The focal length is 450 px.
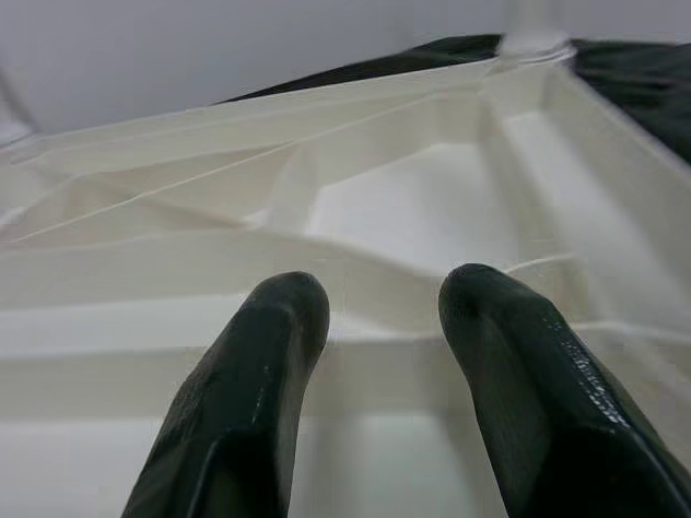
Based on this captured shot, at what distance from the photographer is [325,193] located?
229 millimetres

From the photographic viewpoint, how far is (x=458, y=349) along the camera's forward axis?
9.1cm

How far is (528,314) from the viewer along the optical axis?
70mm

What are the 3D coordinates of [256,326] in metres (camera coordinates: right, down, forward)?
(-0.014, 0.010, 0.069)

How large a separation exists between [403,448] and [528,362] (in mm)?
58

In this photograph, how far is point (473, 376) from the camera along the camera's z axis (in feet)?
0.273

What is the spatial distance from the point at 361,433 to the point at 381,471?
0.011 metres

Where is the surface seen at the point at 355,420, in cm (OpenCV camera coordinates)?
(0.3, 4.3, 11.8)

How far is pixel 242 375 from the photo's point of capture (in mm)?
61

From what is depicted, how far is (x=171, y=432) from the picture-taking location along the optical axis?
6.0cm

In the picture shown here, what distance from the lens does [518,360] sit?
0.065 metres

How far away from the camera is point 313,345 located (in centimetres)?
8.6

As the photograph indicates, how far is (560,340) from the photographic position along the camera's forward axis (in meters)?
0.064

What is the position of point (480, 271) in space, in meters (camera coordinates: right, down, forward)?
(0.029, 0.003, 0.095)
